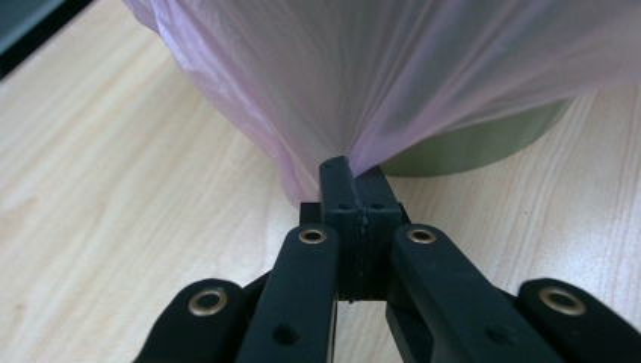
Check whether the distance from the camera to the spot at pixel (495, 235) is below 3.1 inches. no
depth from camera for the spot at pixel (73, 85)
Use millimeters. 285 millimeters
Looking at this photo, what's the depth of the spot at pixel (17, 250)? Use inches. 7.9 inches
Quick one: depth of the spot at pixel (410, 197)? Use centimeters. 15.2 centimeters
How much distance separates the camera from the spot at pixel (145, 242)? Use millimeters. 178 millimeters
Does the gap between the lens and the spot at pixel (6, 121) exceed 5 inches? yes
